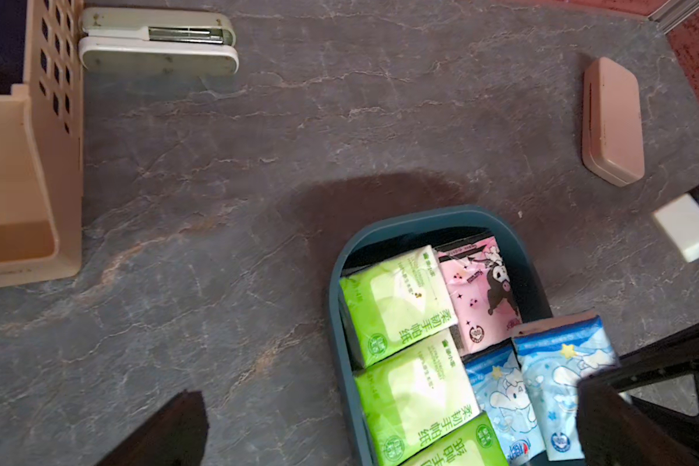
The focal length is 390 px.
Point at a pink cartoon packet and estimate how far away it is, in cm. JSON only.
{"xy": [473, 267], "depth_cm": 29.2}
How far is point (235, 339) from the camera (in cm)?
26.7
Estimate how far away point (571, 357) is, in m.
0.252
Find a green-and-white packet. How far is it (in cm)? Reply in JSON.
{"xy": [415, 388], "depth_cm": 24.2}
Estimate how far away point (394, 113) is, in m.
0.391
